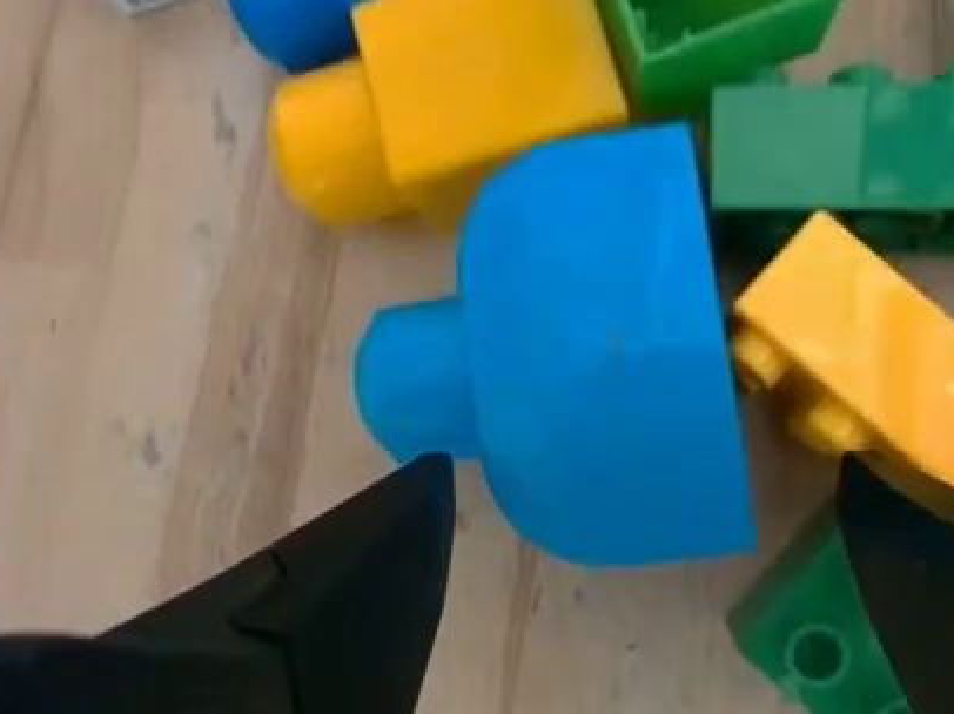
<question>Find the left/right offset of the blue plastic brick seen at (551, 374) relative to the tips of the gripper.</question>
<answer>For the blue plastic brick seen at (551, 374): 1.4 cm left.</answer>
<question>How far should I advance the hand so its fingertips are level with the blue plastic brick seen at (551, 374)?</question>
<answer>It's 0.6 cm.</answer>
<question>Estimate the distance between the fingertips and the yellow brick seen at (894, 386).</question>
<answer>Looks like 3.7 cm.</answer>
